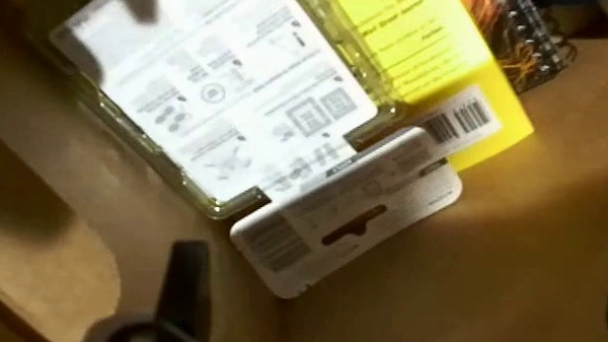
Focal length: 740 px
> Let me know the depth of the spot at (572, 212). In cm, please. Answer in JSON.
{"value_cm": 27.4}
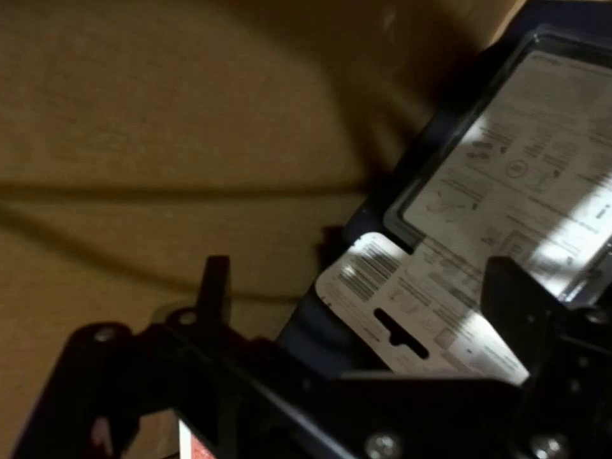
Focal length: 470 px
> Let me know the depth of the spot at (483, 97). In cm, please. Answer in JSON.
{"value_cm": 25.5}
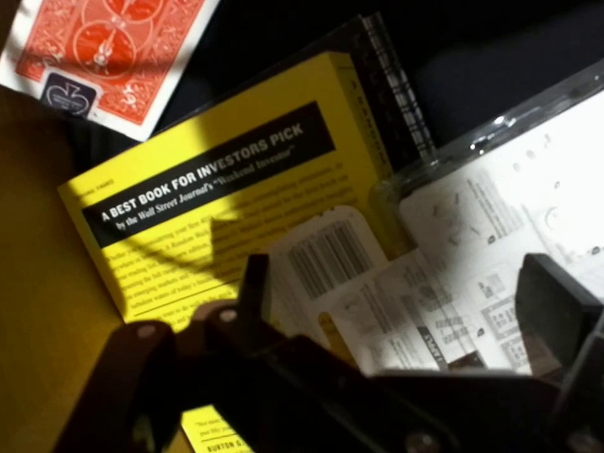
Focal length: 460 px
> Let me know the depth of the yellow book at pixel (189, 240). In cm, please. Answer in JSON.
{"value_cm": 20.0}
